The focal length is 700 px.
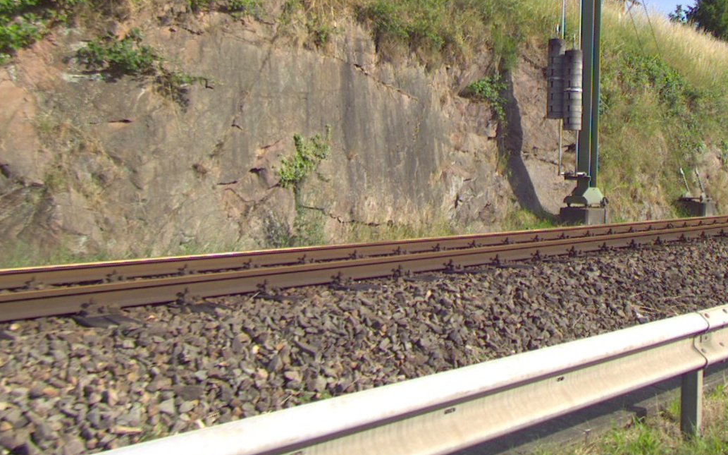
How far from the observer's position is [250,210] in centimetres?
1001

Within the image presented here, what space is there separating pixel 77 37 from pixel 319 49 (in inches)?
146

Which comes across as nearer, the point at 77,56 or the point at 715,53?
the point at 77,56

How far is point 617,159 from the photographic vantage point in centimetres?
1615

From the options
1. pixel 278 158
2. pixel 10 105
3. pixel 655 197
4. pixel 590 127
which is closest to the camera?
pixel 10 105

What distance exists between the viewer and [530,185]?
49.0 ft

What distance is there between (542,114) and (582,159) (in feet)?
4.99

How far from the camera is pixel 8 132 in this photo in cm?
802

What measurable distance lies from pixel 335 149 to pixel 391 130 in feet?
4.30

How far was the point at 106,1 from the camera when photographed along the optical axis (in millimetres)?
8920

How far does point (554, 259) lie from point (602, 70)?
1171 cm

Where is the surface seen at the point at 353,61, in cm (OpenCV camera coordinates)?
(-17, -267, 1156)

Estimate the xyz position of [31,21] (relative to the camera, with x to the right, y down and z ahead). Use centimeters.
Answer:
(-394, -237, 843)

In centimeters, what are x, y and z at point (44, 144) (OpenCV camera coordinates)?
(-368, -94, 830)

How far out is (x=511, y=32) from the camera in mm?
14263

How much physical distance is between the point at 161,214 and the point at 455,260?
13.7 ft

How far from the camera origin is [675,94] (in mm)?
18789

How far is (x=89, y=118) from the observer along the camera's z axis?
8.59 metres

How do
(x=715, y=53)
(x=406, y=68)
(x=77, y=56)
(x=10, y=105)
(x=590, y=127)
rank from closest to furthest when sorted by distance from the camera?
(x=10, y=105)
(x=77, y=56)
(x=406, y=68)
(x=590, y=127)
(x=715, y=53)

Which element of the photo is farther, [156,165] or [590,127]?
[590,127]

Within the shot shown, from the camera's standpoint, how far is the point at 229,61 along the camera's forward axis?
32.4ft

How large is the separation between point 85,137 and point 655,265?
6.59 m
